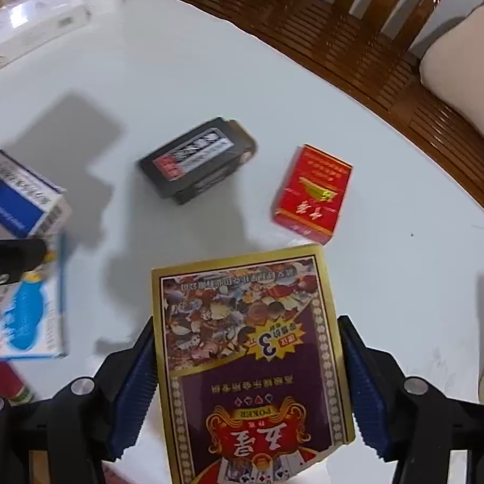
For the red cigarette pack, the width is 6 centimetres.
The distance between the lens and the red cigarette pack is 29 centimetres.
